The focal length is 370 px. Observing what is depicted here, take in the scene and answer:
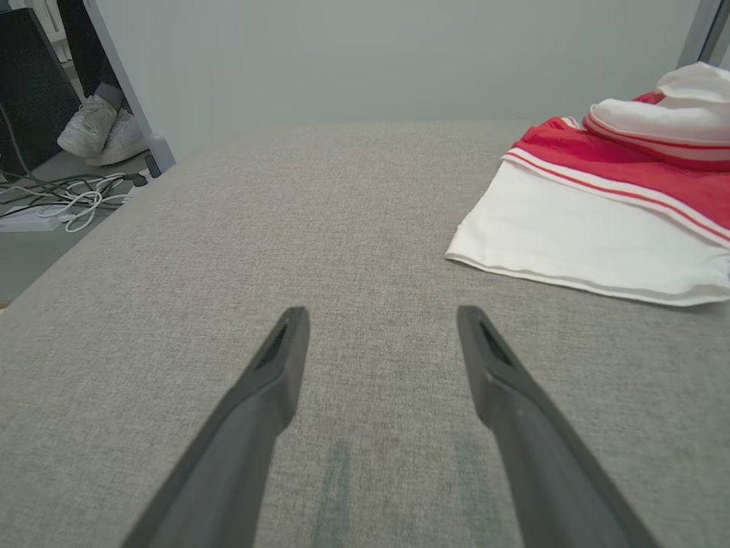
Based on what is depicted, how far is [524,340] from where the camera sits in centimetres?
16.4

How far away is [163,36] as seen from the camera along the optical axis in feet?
2.151

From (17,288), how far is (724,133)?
1.244 meters

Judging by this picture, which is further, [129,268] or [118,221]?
[118,221]

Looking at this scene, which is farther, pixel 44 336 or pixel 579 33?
pixel 579 33

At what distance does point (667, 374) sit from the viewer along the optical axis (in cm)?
14.3

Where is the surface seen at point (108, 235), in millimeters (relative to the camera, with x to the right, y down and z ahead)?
(-195, -29, 297)

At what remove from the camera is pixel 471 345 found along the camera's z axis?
0.090 m

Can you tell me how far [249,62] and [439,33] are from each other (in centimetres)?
32.9

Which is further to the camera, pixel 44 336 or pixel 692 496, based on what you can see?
pixel 44 336

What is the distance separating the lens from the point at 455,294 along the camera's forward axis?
0.188 meters

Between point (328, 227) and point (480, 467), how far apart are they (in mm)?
162

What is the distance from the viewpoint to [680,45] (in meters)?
0.505

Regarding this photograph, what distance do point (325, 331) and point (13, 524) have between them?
0.459ft

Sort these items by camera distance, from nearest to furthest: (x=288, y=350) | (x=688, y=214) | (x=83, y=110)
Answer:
(x=288, y=350)
(x=688, y=214)
(x=83, y=110)

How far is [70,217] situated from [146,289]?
1119 mm

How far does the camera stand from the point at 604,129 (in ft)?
0.808

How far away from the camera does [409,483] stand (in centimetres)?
13.3

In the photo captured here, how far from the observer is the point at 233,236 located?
0.255 metres

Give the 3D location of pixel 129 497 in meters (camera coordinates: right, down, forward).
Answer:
(-0.088, 0.084, 0.146)

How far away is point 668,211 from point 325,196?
0.217 metres

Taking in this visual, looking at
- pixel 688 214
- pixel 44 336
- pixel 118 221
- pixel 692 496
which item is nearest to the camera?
pixel 692 496

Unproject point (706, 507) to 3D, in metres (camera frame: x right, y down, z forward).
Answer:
(0.112, 0.077, 0.113)
